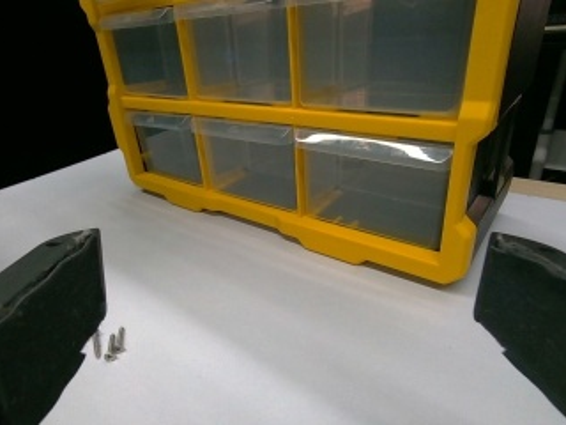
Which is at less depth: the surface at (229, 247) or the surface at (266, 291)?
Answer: the surface at (266, 291)
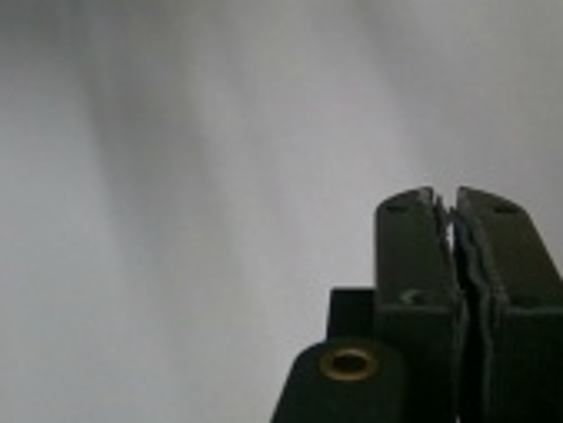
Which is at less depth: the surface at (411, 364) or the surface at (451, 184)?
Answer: the surface at (411, 364)
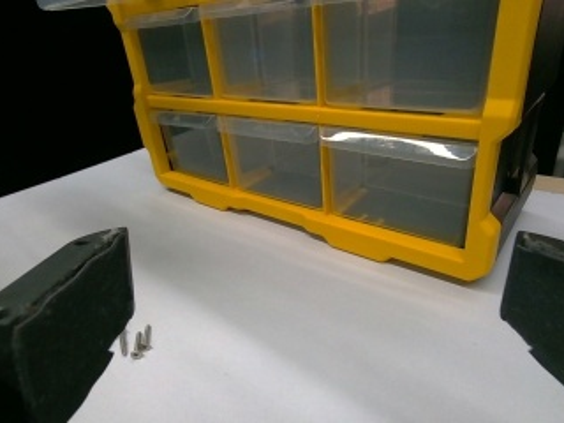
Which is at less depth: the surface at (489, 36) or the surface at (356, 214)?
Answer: the surface at (489, 36)
